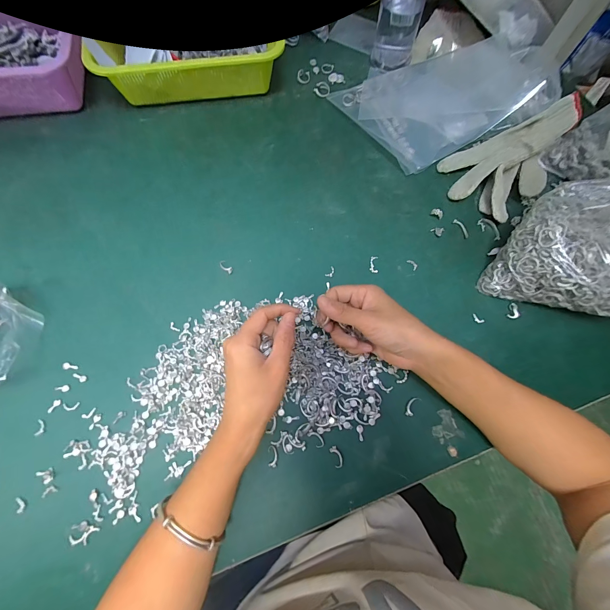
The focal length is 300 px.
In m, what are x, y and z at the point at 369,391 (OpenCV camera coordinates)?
(0.071, 0.095, 0.327)

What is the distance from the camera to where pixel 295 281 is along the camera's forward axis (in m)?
0.374

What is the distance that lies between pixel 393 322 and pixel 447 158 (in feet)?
1.018

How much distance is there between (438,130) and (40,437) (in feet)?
2.057

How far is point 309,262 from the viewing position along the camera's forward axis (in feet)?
1.249

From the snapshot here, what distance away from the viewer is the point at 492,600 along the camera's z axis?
0.700ft

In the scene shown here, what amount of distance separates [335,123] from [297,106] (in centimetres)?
6.7

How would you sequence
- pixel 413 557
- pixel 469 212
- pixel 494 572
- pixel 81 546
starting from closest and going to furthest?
pixel 81 546, pixel 413 557, pixel 469 212, pixel 494 572

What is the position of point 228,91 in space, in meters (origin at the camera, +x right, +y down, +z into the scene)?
(-0.117, -0.329, 0.456)

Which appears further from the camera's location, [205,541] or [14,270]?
[14,270]

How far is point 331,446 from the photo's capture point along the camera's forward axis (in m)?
0.310

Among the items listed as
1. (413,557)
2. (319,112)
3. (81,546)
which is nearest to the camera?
(81,546)

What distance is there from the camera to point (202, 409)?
31.9 centimetres

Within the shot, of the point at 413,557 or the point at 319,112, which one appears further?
the point at 319,112

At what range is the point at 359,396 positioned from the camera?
0.326m

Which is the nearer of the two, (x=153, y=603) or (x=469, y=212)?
(x=153, y=603)

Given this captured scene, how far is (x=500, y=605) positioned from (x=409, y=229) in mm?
367

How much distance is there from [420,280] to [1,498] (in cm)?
50.2

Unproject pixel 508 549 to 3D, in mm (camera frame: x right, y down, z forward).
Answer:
(635, 763, 924)

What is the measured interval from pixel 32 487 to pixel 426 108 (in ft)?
2.236

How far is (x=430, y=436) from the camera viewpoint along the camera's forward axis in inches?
12.47

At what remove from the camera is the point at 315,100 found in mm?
471

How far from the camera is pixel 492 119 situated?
16.51 inches
